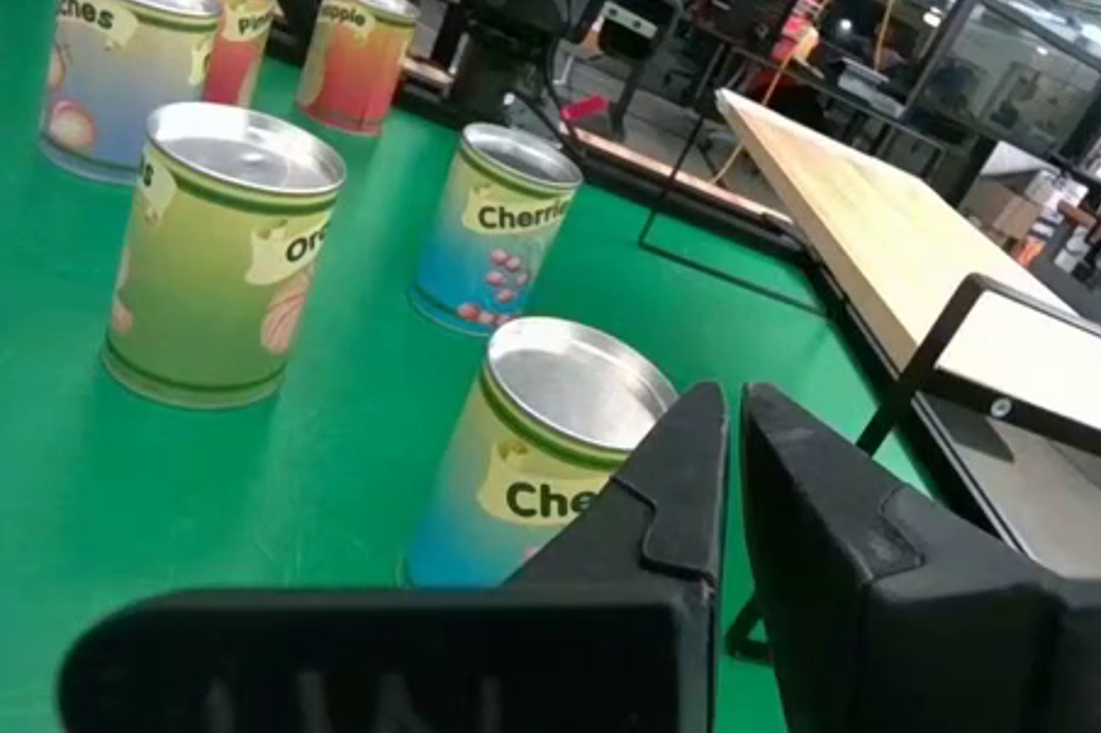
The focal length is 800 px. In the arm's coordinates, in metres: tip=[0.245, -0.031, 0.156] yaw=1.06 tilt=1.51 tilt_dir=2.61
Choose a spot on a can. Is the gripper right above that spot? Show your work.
Can: pixel (561, 441)
Going straight down, the gripper lands: below the image
Gap right in the image ≈ -0.006 m
Gap up in the image ≈ 0.103 m
Image right, in the arm's axes = (cos(yaw), sin(yaw)) = (cos(1.06), sin(1.06)) = (0.489, 0.872)
Image up, in the arm's axes = (-sin(yaw), cos(yaw)) = (-0.872, 0.489)
Move = gap right · image right + gap up · image up = -0.006 · (0.489, 0.872) + 0.103 · (-0.872, 0.489) = (-0.093, 0.045) m
Target = tip + move = (0.245, -0.031) + (-0.093, 0.045) = (0.152, 0.014) m
Distance to move = √((-0.093)² + 0.045²) = 0.103 m
Lined up (within 0.02 m)? 0.103 ≥ 0.02, so no
